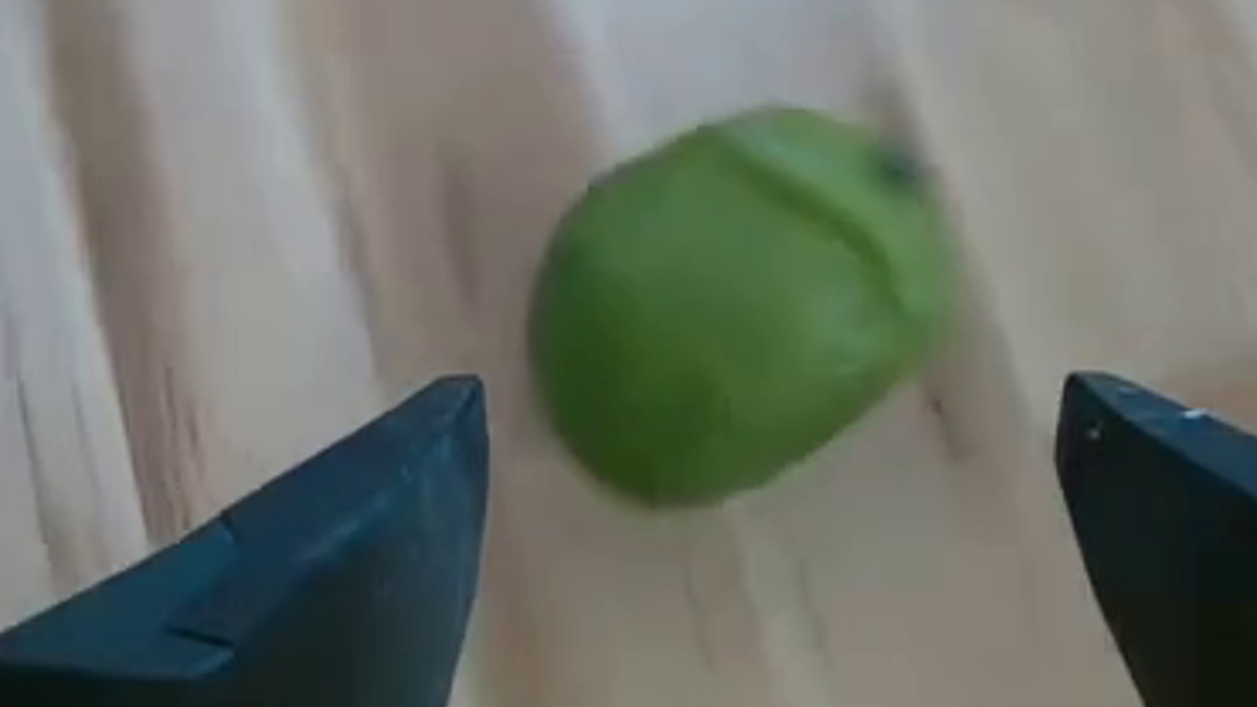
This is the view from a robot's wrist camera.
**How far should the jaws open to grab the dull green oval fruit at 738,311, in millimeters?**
53 millimeters.

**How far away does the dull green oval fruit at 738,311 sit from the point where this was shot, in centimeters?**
12.5 centimeters.

